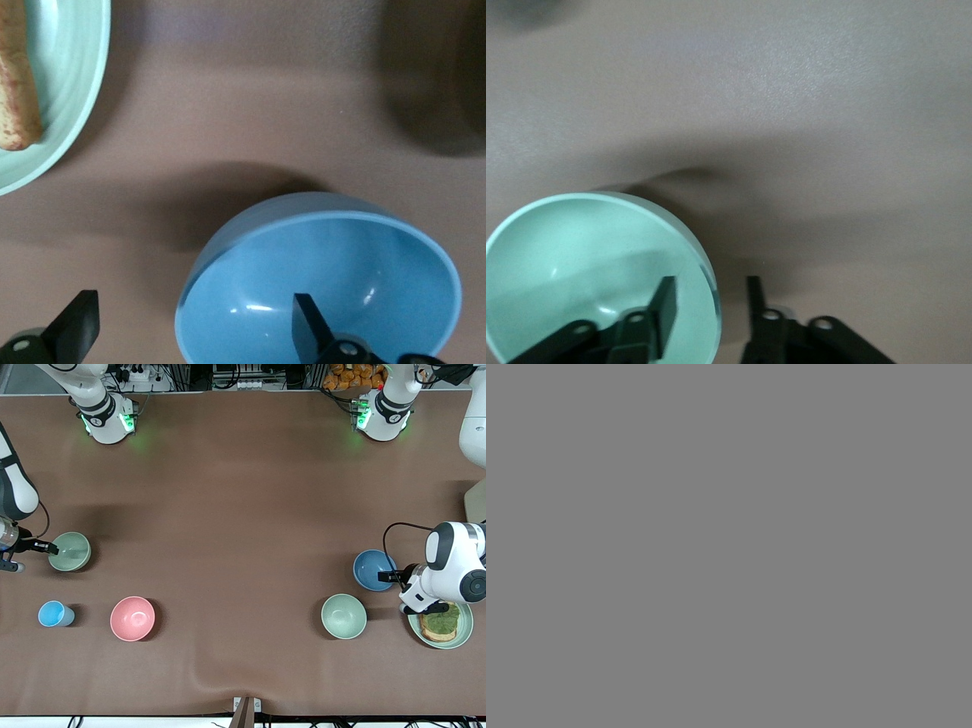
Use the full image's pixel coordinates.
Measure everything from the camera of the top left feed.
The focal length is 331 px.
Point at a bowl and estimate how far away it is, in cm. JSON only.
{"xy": [349, 267], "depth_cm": 19.9}
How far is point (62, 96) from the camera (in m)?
0.153
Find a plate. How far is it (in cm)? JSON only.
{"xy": [69, 80], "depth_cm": 14.9}
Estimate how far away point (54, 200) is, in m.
0.192
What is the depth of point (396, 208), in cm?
19.4
